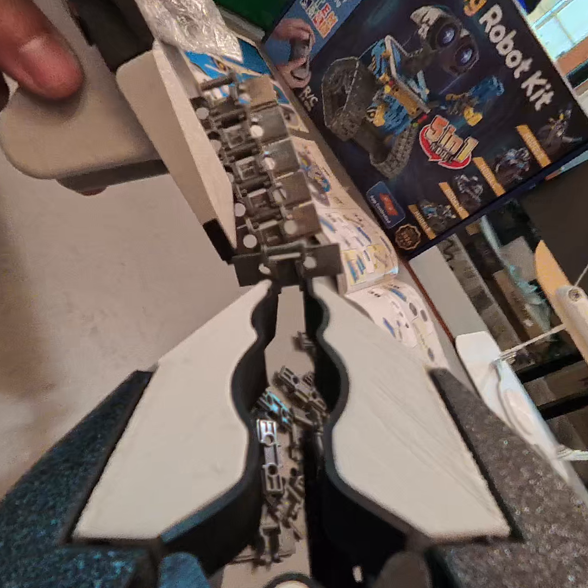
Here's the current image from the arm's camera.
Question: Distance from the kit box at (441, 78) to the point at (69, 108)? Measure in centimetres. Answer in JSON.
Answer: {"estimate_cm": 42.8}

Question: Find the distance between the kit box at (441, 78) and the camera. Measure in centimetres. Answer in JSON.
Answer: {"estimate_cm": 47.0}

Question: What distance separates the point at (46, 194) from the camera? Measure in centimetres. Answer in JSON.
Answer: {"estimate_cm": 21.7}

Question: The point at (543, 19) to the point at (487, 544), how far? Measure in centimetres. Answer in JSON.
Answer: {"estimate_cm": 554.6}

Question: Is the camera more than 120 centimetres away from the point at (327, 11)? Answer in JSON.
Answer: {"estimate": false}

Question: I'd like to know which is nearer the camera: the point at (543, 19) or the point at (11, 398). Answer in JSON.
Answer: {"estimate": "point at (11, 398)"}

Question: Give me the range from the camera to the point at (369, 361). Measure in centimetres. Answer in JSON.
Answer: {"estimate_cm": 9.6}

